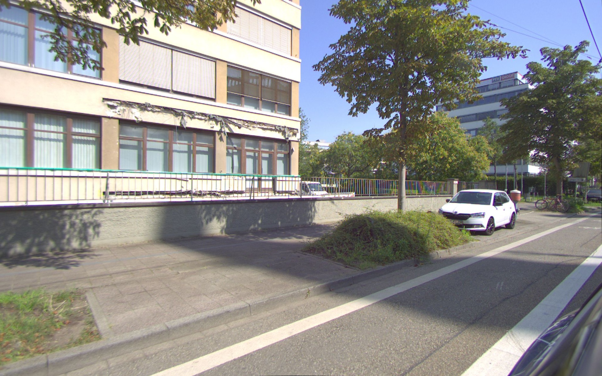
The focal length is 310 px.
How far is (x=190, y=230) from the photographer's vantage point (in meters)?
8.45

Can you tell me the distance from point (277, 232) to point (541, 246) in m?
6.94

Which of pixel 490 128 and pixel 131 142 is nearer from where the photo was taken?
pixel 131 142

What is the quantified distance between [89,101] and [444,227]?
15715mm

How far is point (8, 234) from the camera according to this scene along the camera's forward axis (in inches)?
241

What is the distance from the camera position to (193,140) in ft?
58.9

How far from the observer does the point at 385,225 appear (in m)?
6.94

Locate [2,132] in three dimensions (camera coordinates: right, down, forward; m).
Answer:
(-12.30, -2.10, 13.02)

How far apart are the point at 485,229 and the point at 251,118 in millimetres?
14584

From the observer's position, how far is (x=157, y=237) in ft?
25.8

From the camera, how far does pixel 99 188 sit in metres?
14.8

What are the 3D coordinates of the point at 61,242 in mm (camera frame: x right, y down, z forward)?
(-5032, 1193, 6652)

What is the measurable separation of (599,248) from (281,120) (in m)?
17.5

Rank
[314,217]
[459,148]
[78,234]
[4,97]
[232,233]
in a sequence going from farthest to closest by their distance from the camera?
[459,148] → [4,97] → [314,217] → [232,233] → [78,234]

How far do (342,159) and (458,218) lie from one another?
108ft

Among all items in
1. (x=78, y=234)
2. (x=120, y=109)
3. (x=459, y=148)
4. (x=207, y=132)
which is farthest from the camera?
(x=459, y=148)

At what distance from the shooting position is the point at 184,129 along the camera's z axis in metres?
18.0

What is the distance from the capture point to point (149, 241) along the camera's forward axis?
7.71 metres

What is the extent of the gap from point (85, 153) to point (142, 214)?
32.0 ft

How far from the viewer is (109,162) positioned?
49.6 feet

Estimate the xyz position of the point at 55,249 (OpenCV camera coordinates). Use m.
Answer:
(-5.11, 1.32, 6.59)

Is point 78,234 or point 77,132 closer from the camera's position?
point 78,234
